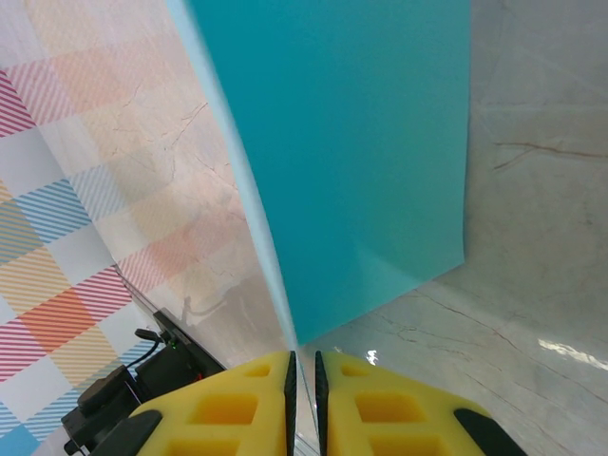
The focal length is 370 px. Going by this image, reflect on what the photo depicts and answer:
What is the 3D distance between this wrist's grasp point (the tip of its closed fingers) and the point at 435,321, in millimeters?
44

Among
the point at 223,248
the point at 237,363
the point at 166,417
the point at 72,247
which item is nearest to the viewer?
the point at 166,417

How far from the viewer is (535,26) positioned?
2.32 inches

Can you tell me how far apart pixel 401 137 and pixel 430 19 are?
0.064ft

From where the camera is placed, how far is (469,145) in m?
0.076

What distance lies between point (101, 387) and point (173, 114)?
0.350 m

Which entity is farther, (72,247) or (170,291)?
(72,247)

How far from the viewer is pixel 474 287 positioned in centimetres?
9.4

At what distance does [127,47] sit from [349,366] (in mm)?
176

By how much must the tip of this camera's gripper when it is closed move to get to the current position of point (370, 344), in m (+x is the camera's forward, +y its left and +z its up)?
(0.052, -0.026, -0.010)

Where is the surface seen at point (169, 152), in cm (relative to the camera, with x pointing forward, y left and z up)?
(20.2, 7.0, 4.2)

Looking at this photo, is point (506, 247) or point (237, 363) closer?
point (506, 247)

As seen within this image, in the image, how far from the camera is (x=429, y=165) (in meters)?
0.073

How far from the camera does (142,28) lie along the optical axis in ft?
0.511

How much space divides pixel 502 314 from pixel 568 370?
0.70 inches

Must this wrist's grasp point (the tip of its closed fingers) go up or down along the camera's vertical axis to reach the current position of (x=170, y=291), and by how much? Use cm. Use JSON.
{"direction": "down", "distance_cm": 3.1}

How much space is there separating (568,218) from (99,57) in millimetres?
237

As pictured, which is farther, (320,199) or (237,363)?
(237,363)

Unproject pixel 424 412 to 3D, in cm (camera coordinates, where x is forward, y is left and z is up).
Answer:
(6.2, -2.1, -3.1)

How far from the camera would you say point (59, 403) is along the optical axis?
0.669m

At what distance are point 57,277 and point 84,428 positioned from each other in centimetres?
35.5

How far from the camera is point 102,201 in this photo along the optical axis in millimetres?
438

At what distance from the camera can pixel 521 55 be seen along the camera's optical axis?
6.2cm

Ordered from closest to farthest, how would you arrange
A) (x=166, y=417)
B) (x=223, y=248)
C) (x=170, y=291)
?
(x=166, y=417) → (x=223, y=248) → (x=170, y=291)

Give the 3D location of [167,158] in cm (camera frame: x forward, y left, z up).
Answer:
(20.7, 7.3, 4.0)

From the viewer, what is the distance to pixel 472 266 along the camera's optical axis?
91 mm

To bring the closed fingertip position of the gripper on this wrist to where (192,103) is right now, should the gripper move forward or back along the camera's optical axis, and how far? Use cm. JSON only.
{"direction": "forward", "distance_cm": 6.2}
